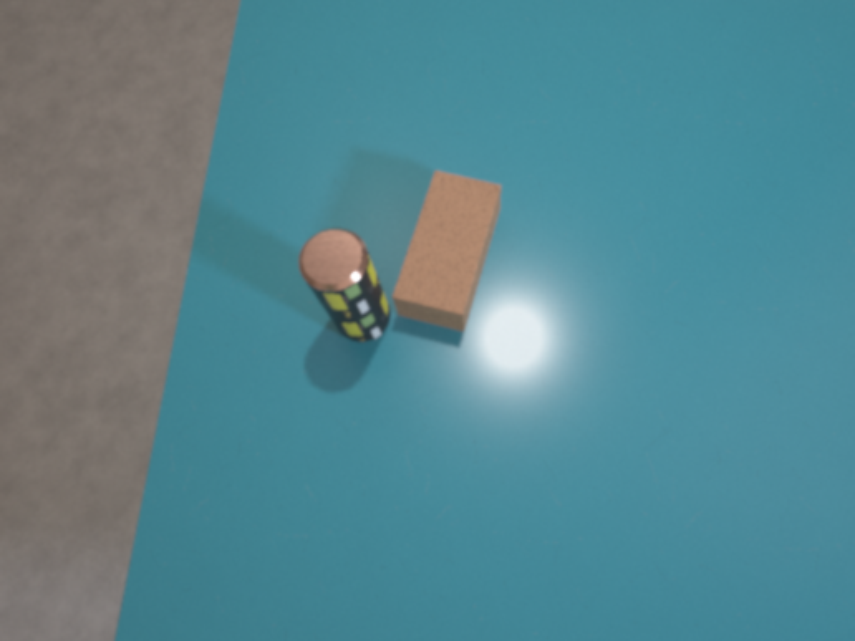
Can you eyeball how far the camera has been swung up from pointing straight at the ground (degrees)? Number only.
20
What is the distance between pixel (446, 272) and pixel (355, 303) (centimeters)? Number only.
9.7
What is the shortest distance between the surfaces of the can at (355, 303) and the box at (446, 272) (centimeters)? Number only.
0.7
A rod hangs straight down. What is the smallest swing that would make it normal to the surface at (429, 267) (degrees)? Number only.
0
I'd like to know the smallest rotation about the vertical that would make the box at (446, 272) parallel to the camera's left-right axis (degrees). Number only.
73
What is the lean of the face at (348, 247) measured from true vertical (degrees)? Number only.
89
